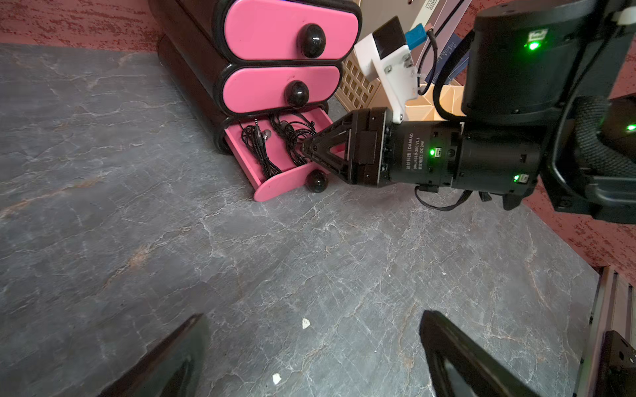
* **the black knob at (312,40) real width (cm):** 2.9
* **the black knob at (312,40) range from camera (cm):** 23.1
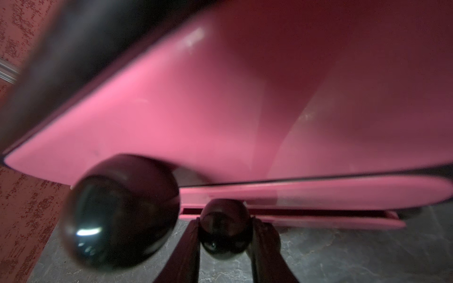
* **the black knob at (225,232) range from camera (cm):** 8.0
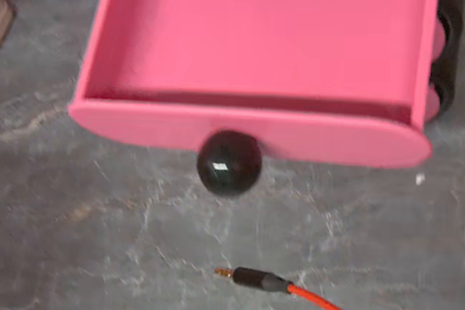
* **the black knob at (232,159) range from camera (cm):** 21.8
